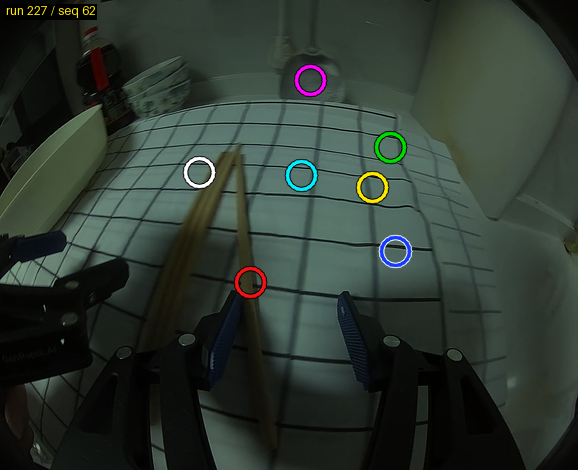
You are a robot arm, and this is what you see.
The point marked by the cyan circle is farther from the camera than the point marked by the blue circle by 5 cm.
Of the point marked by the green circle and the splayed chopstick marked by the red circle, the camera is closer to the splayed chopstick marked by the red circle.
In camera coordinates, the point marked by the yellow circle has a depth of 18 cm.
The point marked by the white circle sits 19 cm from the camera.
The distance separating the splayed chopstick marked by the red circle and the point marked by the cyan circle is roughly 11 cm.
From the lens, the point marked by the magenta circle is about 24 cm away.
